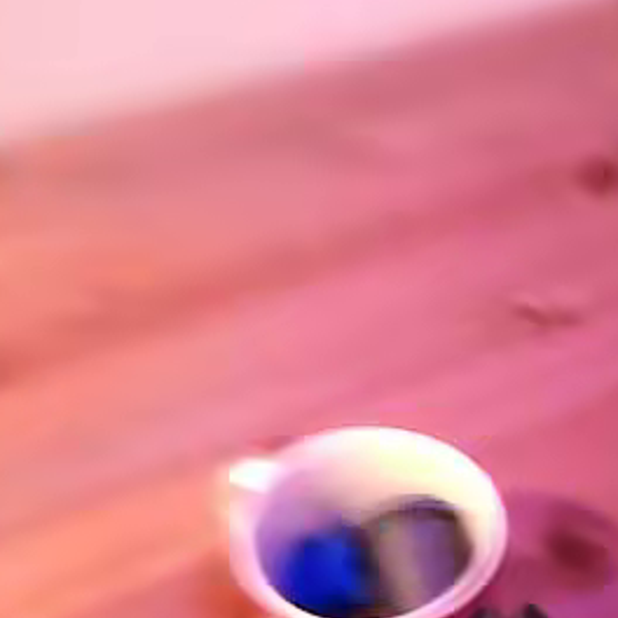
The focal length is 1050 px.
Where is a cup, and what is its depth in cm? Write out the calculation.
Position in the image: (331, 478)
Edge pixels: (267, 613), (491, 486)
Size in pixels = √((491 - 267)² + (613 - 486)²) = 257 px
Real size ≈ 8.1 cm
Distance = focal length · real size / size in pixels = 1050 · 8.1 / 257 = 33.1 cm
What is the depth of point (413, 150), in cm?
64.9
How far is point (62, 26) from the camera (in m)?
0.635
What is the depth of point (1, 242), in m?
0.581
